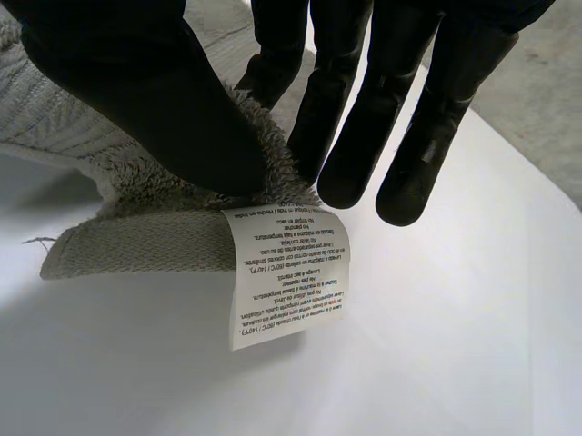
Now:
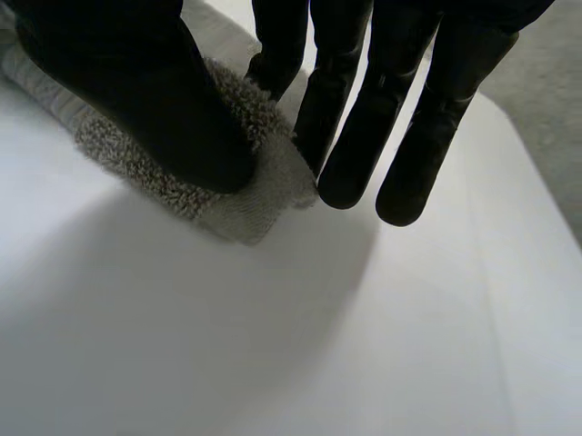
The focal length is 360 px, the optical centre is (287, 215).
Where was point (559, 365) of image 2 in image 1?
out of view
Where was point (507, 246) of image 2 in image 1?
[560, 398]
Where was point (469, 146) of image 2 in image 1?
[540, 269]
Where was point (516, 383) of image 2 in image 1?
out of view
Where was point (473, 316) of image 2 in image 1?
out of view
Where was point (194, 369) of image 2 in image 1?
out of view
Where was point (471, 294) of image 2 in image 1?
out of view
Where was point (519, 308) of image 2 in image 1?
out of view
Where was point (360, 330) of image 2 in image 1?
out of view
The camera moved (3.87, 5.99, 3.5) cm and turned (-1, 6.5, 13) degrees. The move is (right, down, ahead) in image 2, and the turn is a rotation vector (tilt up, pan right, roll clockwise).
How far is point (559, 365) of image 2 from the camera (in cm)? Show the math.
Same point in image 1: out of view, so can't triangulate
Depth ≈ 17.8 cm
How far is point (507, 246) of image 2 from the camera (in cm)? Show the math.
Same point in image 1: (560, 398)
Lens distortion: small
With the camera's turn undone = (560, 398) rotated by (1, -6.5, -13) degrees = (529, 320)
Disparity in y = 320 - 246 = 74 px
Pixels from centre = 320 - 215 = 105 px
Depth = (focal length · move down - pixels from centre · move ahead) / disparity = (360 · 5.99 - 105 · 3.5) / 74 = (2156.4 - 367.5) / 74 = 1788.9 / 74 = 24.2 cm
